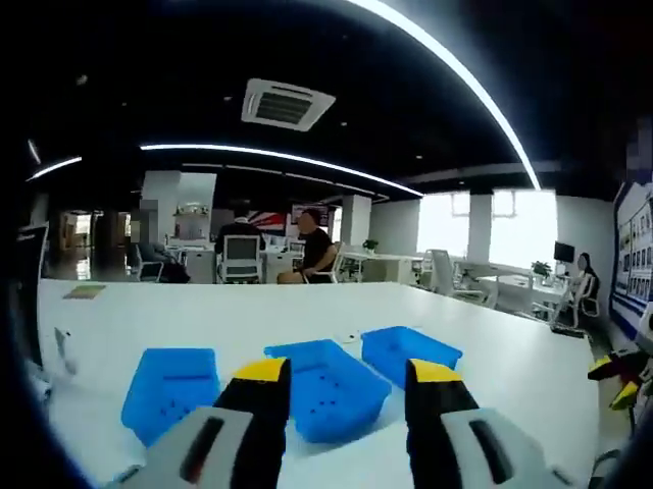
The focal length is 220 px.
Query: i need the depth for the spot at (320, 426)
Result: About 18 centimeters.
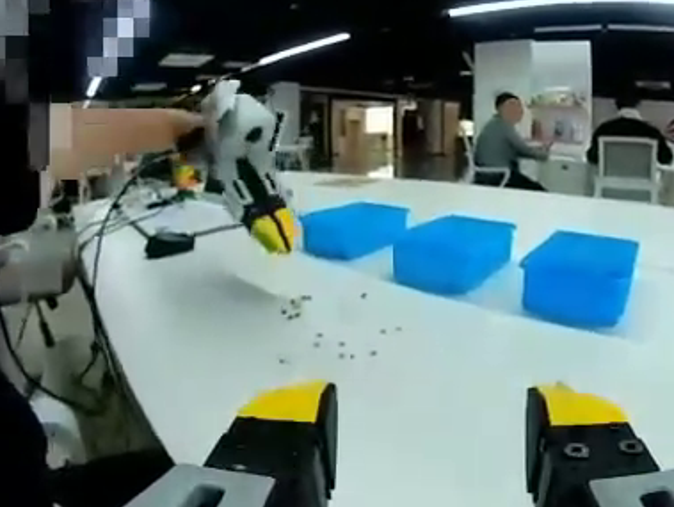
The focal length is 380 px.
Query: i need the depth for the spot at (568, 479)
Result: About 6 centimeters.
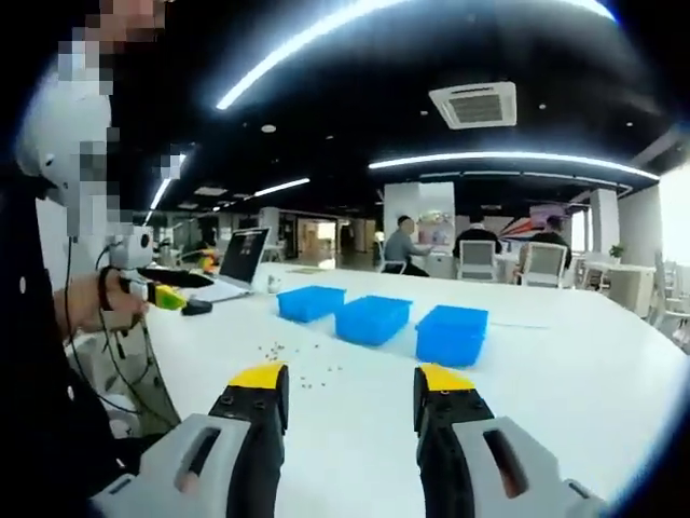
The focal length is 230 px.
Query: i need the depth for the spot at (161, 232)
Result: About 413 centimeters.
